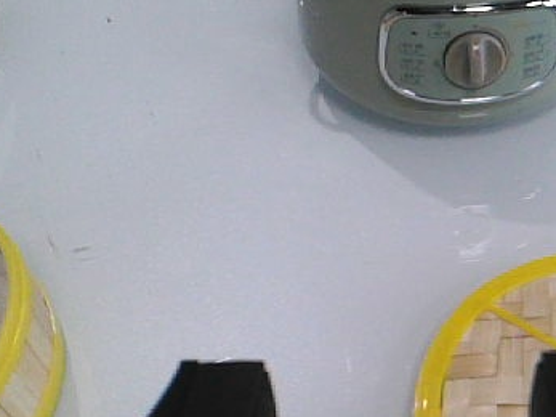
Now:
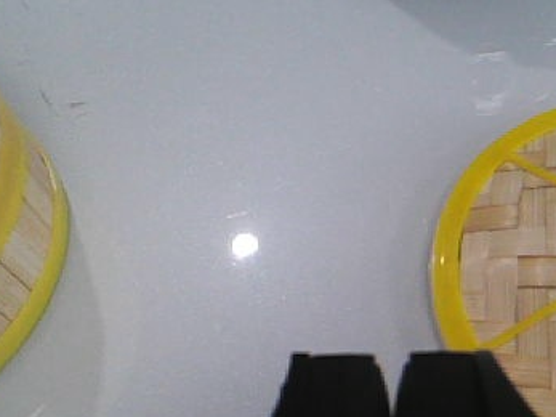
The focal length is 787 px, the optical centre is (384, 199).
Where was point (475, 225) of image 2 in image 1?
[456, 372]
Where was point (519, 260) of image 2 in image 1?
[499, 408]
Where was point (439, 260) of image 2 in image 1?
[422, 404]
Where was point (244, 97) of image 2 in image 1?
[240, 244]
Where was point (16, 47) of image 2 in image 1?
[27, 194]
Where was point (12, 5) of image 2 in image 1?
[26, 155]
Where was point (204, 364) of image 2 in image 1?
out of view
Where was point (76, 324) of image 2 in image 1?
out of view
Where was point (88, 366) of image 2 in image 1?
out of view
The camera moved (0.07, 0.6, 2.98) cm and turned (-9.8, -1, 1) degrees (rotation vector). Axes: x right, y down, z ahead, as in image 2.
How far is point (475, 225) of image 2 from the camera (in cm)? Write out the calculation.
Match in image 1: (456, 372)
Lens distortion: small
Corrected for the turn = (456, 372) rotated by (9.8, 1, -1) degrees = (470, 234)
Disparity in y = 234 - 225 = 9 px, too small to triangulate
Estimated depth ≈ 41.0 cm
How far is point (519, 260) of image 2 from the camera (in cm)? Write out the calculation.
Match in image 1: (499, 408)
Lens distortion: small
Corrected for the turn = (499, 408) rotated by (9.8, 1, -1) degrees = (512, 267)
Disparity in x = 512 - 519 = -7 px, too small to triangulate
Estimated depth ≈ 39.0 cm
